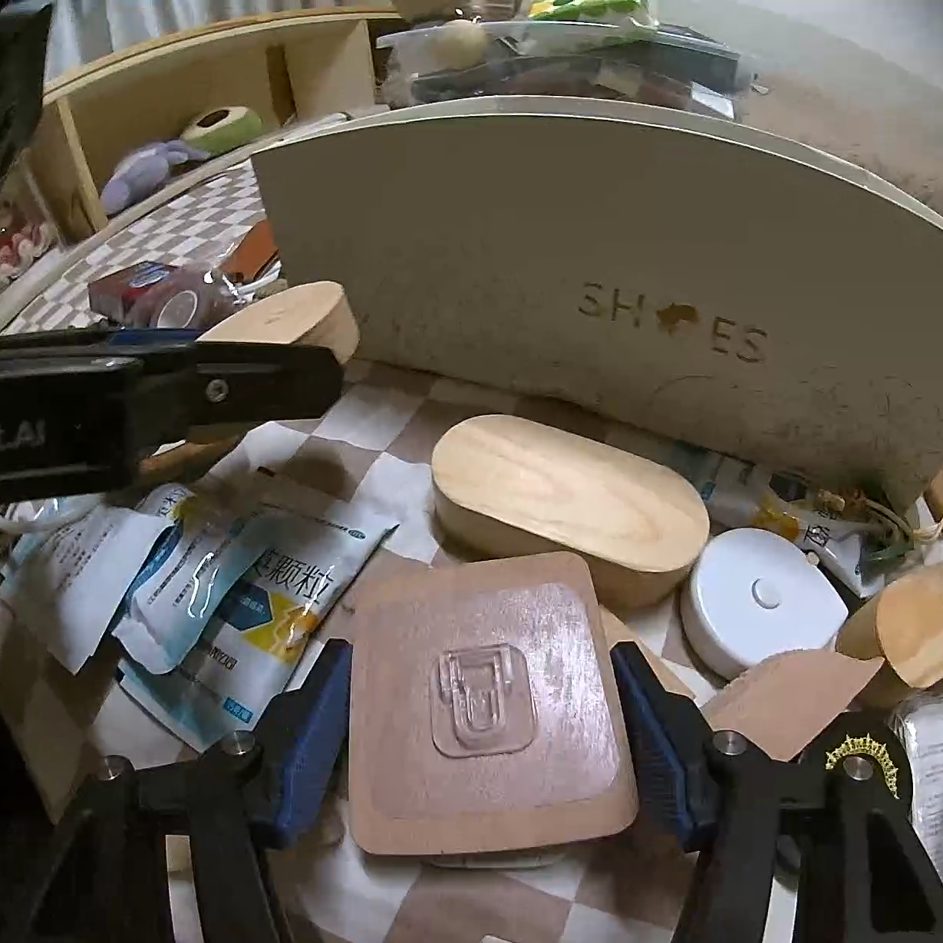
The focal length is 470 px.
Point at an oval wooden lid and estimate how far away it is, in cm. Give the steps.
Position in the image: (579, 493)
Endpoints: (438, 444), (706, 538)
Size in pixels = sqrt((706 - 438)**2 + (538 - 444)**2) = 284 px
True size ~ 9.0 cm
Distance from the camera = focal length * true size / size in pixels = 470 * 9.0 / 284 = 14.9 cm
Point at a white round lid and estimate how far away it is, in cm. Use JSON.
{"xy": [758, 597], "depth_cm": 12.8}
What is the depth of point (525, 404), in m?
0.195
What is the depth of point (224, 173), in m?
0.535
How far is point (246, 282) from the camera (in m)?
0.284
